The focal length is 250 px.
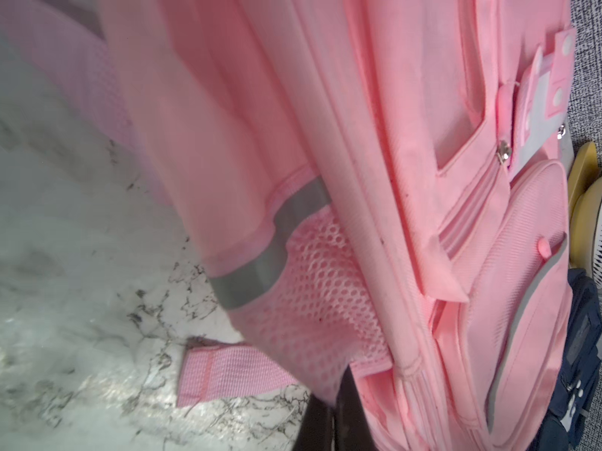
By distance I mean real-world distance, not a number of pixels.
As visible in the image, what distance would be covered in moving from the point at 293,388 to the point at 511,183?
0.677ft

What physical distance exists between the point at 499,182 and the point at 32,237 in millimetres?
230

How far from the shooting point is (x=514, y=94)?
0.503 feet

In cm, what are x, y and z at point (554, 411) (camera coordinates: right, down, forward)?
(37.2, 25.7, 33.2)

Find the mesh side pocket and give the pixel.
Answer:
(323, 281)

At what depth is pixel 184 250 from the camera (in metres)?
0.12

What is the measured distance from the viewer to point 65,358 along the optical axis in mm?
107

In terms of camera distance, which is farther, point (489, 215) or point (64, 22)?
point (489, 215)

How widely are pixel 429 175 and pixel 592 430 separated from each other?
0.90 m

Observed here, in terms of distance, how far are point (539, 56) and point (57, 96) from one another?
0.26m

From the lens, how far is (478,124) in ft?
0.46

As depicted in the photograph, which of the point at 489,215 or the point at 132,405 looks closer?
the point at 132,405

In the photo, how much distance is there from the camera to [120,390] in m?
0.12

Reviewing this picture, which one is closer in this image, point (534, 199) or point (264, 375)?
point (264, 375)

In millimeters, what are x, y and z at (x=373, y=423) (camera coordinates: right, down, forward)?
(40, 102, 134)

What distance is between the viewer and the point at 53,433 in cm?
10.8

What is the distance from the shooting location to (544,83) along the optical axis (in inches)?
6.56

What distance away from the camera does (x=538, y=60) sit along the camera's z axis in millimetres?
157
